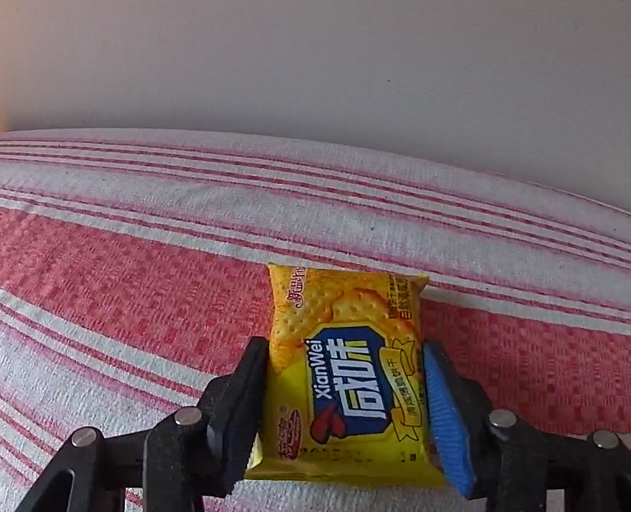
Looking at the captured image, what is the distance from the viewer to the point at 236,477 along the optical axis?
74 mm

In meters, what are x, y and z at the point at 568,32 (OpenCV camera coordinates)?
(0.134, -0.121, 0.134)

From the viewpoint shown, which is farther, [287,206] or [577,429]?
[287,206]

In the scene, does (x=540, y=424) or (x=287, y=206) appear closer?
(x=540, y=424)

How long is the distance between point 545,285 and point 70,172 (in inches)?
11.37

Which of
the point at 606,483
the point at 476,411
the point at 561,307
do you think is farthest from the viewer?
the point at 561,307

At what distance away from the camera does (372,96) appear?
0.658ft

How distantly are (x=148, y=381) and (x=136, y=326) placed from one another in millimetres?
25

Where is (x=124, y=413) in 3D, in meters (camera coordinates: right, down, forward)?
(-0.071, 0.057, 0.112)

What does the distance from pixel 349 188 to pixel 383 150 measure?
0.056 meters

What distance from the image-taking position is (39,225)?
170 millimetres

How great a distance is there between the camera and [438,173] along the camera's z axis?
0.666ft

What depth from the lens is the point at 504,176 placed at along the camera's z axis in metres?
0.220

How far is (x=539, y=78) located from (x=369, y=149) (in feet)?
0.371

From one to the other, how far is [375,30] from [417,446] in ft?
0.629

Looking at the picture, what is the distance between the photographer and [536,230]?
0.581ft

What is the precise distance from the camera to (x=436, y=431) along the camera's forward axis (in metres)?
0.090

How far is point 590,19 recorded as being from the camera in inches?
4.80

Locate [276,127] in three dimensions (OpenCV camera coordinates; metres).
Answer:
(-0.027, -0.085, 0.232)

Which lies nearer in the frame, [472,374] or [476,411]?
[476,411]

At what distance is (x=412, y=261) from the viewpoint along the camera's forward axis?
0.161 m

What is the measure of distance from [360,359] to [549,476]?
6.4cm

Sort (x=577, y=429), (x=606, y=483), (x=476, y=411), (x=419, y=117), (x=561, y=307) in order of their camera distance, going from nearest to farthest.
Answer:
(x=606, y=483), (x=476, y=411), (x=577, y=429), (x=561, y=307), (x=419, y=117)
